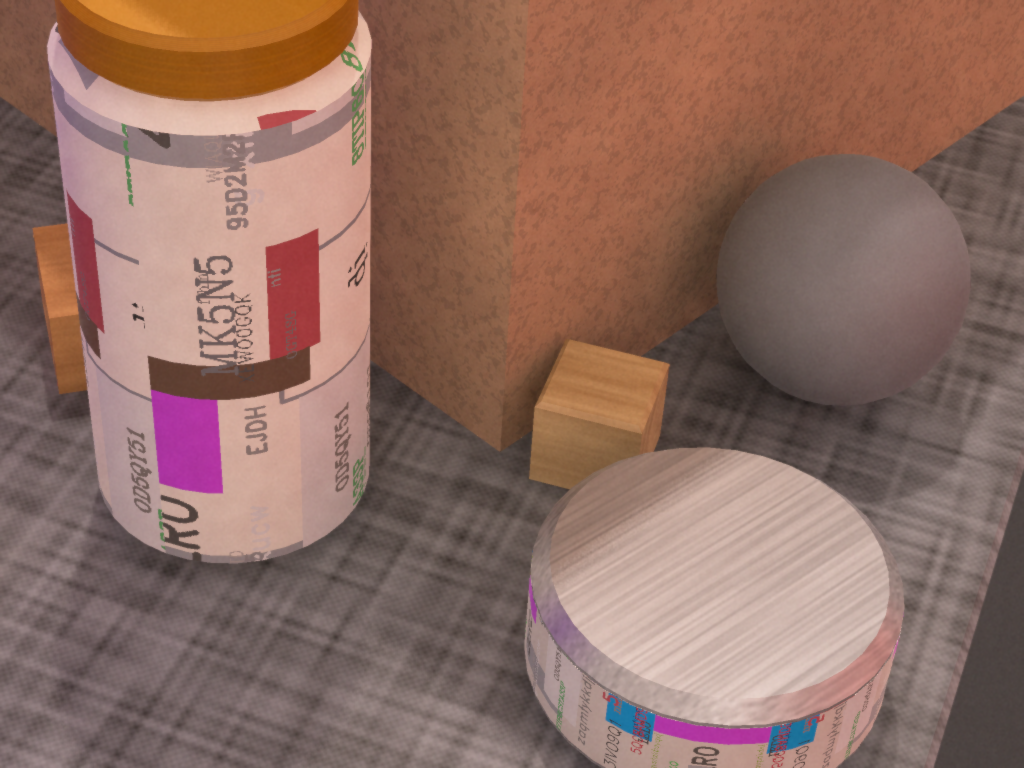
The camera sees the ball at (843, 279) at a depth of 51.4 cm.
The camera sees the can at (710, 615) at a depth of 45.4 cm.
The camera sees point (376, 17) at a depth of 49.0 cm.
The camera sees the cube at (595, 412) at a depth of 51.2 cm.
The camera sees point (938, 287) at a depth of 52.1 cm.
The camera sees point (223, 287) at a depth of 44.0 cm.
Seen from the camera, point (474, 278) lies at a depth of 51.2 cm.
